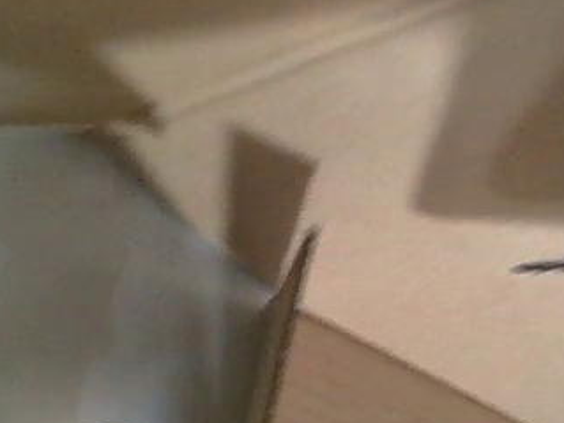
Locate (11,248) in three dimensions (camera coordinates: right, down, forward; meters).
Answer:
(-0.043, 0.006, 0.111)

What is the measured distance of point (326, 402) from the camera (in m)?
0.161

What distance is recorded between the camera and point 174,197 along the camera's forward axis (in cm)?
12.3

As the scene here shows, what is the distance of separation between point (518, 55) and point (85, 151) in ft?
0.254

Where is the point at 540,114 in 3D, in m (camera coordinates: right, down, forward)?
(0.030, -0.011, 0.081)

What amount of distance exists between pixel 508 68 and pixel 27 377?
85 mm

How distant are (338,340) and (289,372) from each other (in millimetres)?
18

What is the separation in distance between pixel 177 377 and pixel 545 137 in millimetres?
81

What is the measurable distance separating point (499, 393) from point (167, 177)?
0.420 feet

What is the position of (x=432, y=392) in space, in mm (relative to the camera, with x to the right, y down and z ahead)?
(41, 50, 192)

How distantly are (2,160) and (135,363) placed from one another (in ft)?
0.139

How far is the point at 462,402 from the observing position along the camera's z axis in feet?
0.662

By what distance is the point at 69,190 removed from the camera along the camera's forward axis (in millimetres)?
120

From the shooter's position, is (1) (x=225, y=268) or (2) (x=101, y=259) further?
(1) (x=225, y=268)

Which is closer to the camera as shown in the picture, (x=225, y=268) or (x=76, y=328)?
(x=76, y=328)

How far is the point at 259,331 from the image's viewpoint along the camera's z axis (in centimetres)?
14.8

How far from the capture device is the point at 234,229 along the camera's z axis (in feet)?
0.418

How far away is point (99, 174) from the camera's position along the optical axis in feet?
0.407

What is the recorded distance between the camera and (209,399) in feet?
0.448

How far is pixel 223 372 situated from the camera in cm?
14.0
